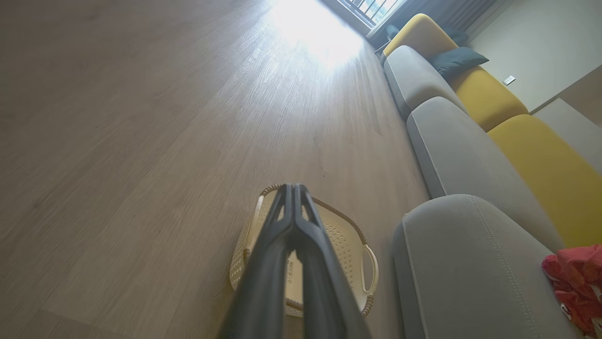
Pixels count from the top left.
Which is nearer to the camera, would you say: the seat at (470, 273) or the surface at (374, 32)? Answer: That's the seat at (470, 273).
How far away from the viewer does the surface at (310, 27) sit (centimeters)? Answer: Somewhere near 197.8 cm.
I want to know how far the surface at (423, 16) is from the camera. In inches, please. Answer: 91.3 in from the camera.
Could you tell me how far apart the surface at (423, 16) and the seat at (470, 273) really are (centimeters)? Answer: Somewhere around 267.9 cm.
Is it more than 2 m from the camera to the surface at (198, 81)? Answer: No
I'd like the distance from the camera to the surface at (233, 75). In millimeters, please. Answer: The camera is 937 mm from the surface at (233, 75).
